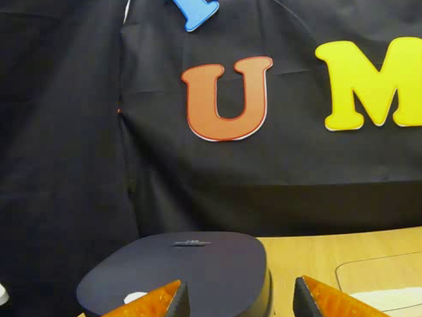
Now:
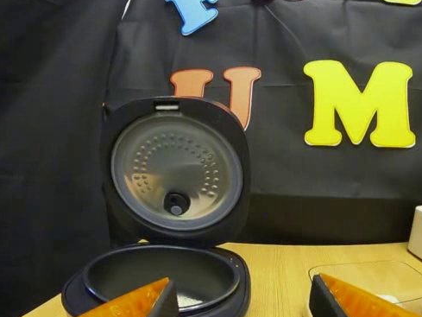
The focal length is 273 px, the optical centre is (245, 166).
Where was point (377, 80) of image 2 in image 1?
[393, 57]
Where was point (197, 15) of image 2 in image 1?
[198, 10]
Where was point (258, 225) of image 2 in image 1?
[288, 218]
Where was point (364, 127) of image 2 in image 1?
[386, 107]
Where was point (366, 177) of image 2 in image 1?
[393, 159]
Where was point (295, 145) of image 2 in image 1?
[316, 132]
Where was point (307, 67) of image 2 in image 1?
[319, 51]
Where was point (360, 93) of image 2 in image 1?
[377, 72]
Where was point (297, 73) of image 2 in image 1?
[309, 58]
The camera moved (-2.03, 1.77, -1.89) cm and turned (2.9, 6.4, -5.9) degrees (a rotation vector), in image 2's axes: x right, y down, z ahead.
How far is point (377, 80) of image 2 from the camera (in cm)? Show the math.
Same point in image 1: (393, 57)
Lens distortion: too large to triangulate
Depth ≈ 68.5 cm
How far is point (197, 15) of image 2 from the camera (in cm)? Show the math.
Same point in image 1: (198, 10)
Lens distortion: too large to triangulate
Depth ≈ 84.6 cm
